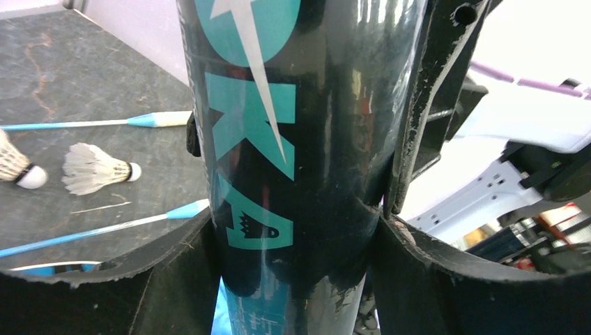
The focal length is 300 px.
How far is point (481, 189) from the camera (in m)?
0.439
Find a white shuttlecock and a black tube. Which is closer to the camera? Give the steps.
White shuttlecock: at (93, 170), depth: about 35.6 cm
Black tube: at (296, 185), depth: about 8.6 cm
Depths: 8.6 < 35.6
Answer: black tube
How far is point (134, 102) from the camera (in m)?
0.541
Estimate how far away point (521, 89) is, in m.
0.297
